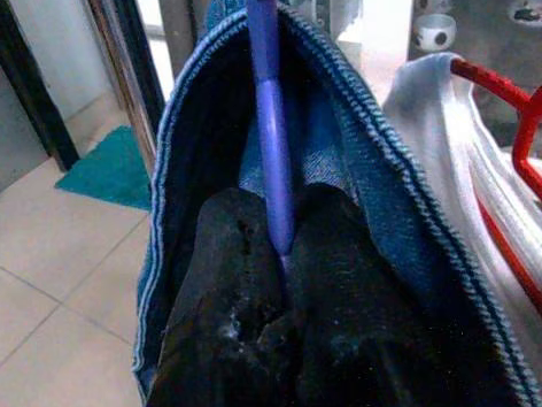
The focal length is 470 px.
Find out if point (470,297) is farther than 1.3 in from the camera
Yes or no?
Yes
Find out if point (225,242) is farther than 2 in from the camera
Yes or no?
Yes
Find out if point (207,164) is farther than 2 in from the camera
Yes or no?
Yes
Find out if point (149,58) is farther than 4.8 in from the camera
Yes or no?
Yes
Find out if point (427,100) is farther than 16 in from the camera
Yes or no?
No
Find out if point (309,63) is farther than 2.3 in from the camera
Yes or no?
Yes
